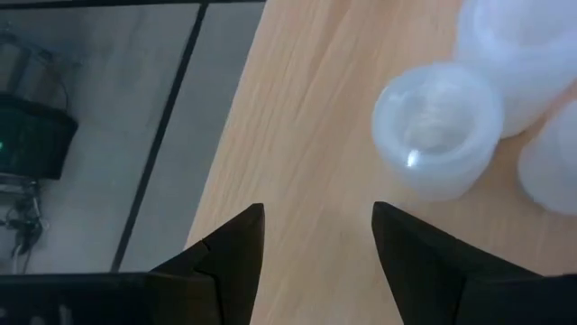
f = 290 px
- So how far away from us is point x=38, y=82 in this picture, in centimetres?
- The camera is 171.9 centimetres from point x=38, y=82.
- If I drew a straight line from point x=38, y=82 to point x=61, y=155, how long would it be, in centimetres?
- It comes to 46.8 centimetres.
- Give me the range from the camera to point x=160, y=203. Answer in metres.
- Approximately 1.454 metres.
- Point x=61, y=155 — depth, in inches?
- It's about 66.4 inches away.
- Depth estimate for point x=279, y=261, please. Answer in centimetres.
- I'd say 14.7 centimetres.
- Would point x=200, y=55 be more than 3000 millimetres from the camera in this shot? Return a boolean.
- False
